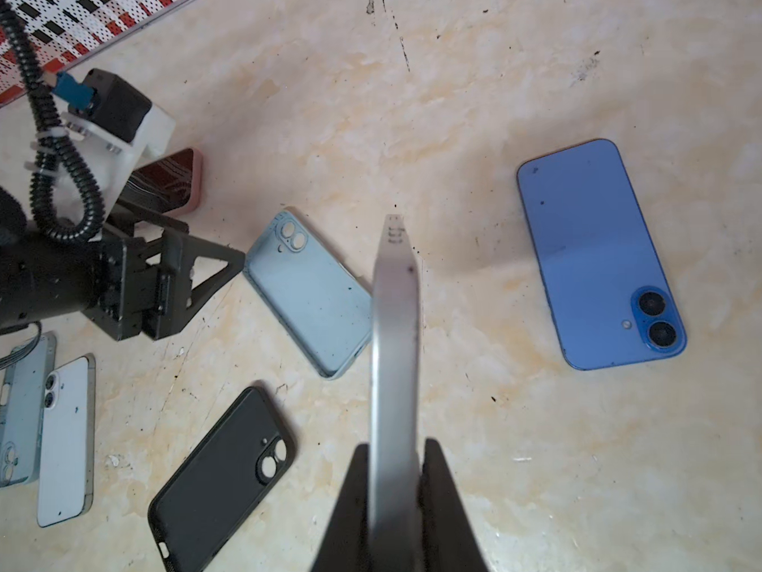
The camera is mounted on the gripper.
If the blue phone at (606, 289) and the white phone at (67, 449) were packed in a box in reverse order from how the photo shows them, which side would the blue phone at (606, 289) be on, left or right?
left
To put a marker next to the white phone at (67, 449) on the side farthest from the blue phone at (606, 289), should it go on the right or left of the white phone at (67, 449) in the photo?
left
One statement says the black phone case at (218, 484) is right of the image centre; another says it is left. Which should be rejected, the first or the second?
the first
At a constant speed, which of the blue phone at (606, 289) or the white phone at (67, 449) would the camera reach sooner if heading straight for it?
the blue phone
